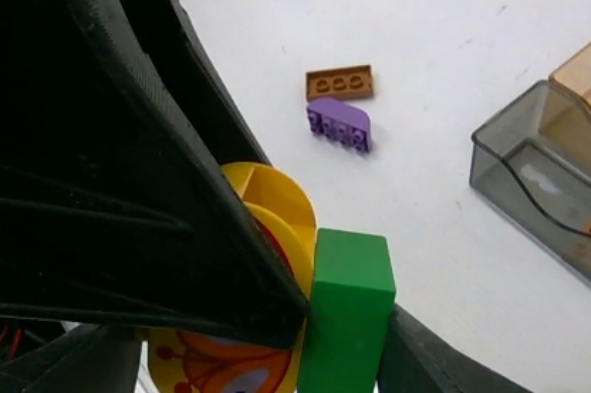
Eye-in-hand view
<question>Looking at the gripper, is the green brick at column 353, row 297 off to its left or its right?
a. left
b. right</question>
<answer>b</answer>
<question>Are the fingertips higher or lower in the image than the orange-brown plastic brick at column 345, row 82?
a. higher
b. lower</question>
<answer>b</answer>
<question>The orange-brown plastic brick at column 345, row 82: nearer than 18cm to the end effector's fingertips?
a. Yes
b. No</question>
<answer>b</answer>
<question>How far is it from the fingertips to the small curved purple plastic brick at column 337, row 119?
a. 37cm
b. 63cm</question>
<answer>a</answer>
